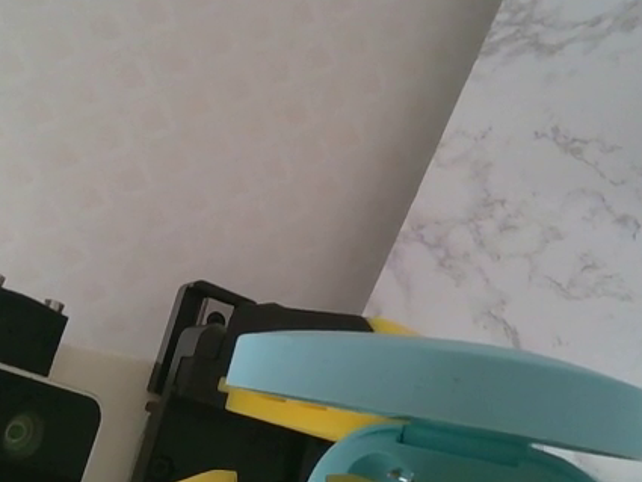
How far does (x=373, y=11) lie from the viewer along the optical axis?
0.700 m

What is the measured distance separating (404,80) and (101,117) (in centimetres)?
35.7

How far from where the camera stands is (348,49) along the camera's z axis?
2.292 ft

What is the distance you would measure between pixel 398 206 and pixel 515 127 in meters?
0.214

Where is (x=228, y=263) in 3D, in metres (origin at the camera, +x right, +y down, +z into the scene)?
(-0.110, 0.027, 0.706)

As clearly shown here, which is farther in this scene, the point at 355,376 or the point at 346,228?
the point at 346,228

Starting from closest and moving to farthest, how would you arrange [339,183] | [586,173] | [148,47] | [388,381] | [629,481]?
[388,381] → [629,481] → [586,173] → [148,47] → [339,183]

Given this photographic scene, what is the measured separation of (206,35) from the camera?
0.628 metres

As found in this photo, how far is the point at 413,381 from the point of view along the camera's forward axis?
0.239 feet

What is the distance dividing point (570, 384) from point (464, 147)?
0.610 metres

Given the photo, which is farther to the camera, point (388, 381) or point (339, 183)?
point (339, 183)

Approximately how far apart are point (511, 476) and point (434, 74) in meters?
0.712

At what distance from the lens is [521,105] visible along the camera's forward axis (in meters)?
0.603

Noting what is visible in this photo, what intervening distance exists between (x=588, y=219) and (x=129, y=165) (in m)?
0.444

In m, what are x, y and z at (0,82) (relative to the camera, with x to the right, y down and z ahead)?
(-0.308, -0.153, 0.558)

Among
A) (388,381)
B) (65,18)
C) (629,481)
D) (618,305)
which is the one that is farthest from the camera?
(65,18)

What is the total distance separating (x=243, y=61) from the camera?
25.67 inches

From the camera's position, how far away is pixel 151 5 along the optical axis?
59.9 centimetres

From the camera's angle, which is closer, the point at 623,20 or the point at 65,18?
the point at 623,20

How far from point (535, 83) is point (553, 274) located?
0.202 m

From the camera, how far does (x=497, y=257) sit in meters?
0.562

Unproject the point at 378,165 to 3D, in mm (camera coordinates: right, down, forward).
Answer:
(70, -93, 754)

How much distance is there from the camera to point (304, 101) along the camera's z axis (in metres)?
0.694
